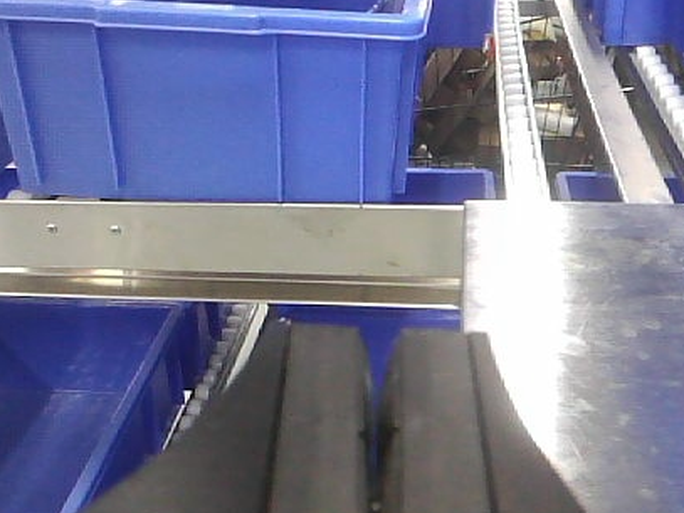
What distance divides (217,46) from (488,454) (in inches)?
20.96

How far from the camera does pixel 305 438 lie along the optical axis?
9.3cm

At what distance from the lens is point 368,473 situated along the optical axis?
90mm

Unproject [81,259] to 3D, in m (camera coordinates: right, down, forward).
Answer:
(-0.215, 0.002, 0.696)

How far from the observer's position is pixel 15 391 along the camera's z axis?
123.5 cm

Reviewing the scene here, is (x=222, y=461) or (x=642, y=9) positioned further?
(x=642, y=9)

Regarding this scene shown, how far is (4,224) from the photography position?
2.247 ft

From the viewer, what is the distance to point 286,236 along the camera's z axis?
0.664 metres

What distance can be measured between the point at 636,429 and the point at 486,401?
29.3 centimetres

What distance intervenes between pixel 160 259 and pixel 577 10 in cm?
69.2

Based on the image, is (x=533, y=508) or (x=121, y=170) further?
(x=121, y=170)

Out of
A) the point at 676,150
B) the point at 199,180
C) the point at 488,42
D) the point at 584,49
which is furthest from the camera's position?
the point at 488,42

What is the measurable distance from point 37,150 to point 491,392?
2.003 ft

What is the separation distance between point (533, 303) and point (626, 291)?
0.057 metres

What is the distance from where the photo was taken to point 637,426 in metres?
0.368

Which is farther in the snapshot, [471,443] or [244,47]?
[244,47]

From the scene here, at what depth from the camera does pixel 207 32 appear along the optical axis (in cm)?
57.8

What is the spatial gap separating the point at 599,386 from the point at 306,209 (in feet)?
1.017

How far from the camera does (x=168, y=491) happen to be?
8.1 centimetres

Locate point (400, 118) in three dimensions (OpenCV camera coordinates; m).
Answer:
(0.045, -0.105, 0.630)

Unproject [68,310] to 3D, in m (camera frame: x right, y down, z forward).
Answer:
(-0.383, 0.075, 1.187)

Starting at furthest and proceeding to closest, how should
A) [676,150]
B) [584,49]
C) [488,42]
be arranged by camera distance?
1. [488,42]
2. [584,49]
3. [676,150]

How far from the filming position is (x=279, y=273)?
0.683 metres
